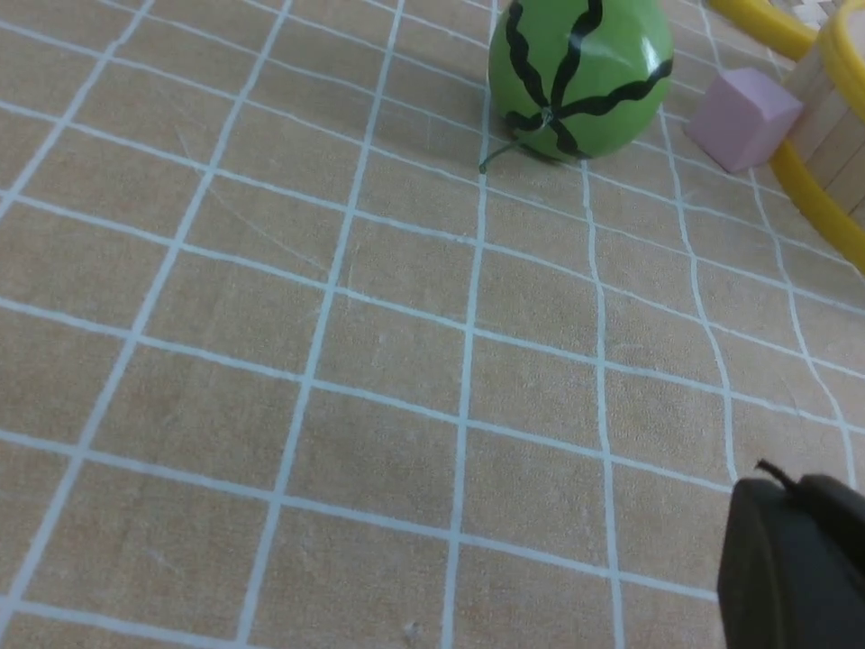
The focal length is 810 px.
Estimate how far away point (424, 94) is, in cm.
35.4
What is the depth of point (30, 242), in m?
0.23
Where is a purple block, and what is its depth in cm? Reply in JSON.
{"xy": [748, 111], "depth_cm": 38.9}
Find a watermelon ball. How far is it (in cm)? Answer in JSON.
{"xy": [579, 50], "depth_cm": 30.1}
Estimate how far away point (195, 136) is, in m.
0.28
